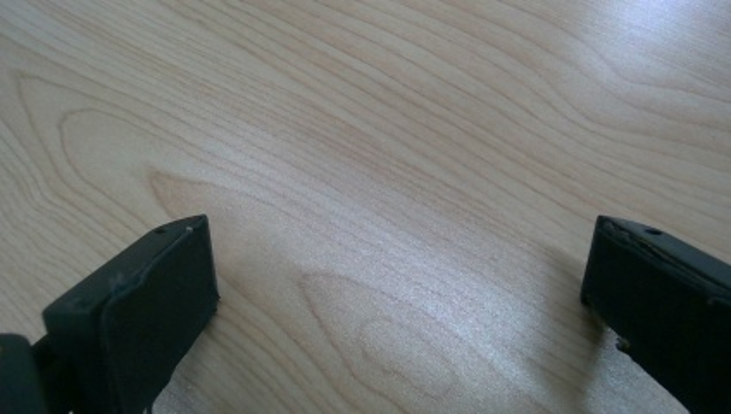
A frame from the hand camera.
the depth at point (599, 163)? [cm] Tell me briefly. Depth: 11.5 cm.
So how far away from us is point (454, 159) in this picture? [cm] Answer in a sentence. That's 11.5 cm.
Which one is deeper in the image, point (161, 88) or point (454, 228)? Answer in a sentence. The more distant is point (161, 88).
